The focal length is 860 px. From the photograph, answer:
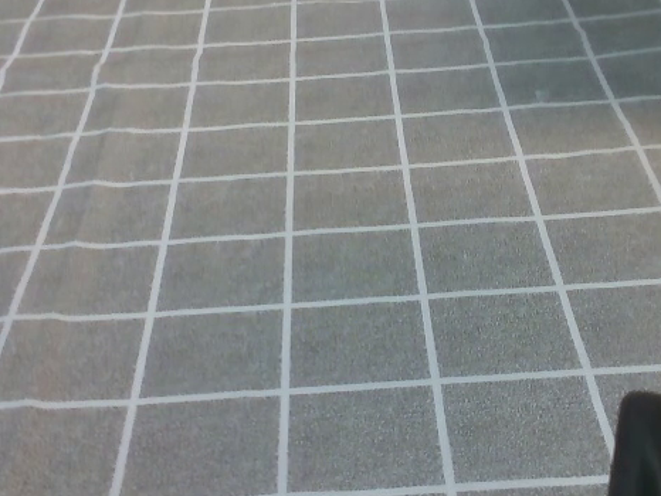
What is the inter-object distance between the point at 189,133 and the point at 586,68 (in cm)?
19.0

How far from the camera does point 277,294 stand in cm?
31.1

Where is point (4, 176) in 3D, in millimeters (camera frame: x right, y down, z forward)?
(-140, -31, 379)

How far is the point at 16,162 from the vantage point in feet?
1.268

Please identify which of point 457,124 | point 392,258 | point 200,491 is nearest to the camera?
point 200,491

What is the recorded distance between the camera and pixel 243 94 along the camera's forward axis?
1.370ft

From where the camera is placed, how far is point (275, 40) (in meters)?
0.456

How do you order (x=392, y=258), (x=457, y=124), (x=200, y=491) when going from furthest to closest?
(x=457, y=124), (x=392, y=258), (x=200, y=491)

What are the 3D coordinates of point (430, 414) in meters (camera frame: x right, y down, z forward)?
(0.031, 0.052, 0.265)

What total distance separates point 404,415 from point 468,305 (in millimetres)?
54

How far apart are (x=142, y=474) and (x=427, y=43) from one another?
0.275 meters

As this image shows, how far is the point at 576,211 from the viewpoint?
0.334 meters

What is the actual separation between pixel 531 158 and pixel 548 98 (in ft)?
0.156

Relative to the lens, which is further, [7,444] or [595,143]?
[595,143]

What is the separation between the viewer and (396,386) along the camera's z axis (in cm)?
27.5

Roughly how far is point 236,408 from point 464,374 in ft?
0.243

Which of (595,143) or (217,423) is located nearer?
(217,423)

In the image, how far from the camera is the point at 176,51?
45.3 centimetres

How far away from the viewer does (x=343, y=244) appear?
12.98 inches

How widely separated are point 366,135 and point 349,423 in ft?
0.522

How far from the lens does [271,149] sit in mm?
381

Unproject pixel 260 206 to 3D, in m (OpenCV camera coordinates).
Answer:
(-0.029, -0.017, 0.351)

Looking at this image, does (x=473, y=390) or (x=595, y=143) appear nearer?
(x=473, y=390)
